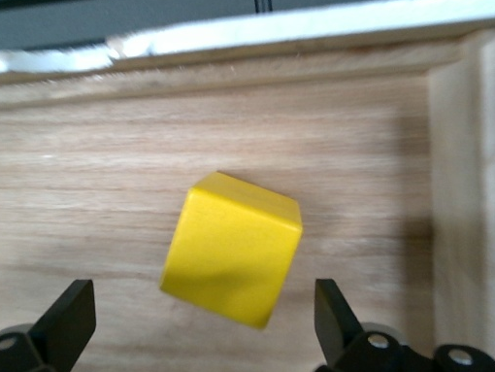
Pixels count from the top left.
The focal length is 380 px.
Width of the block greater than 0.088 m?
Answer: No.
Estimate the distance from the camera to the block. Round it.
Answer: Approx. 0.17 m.
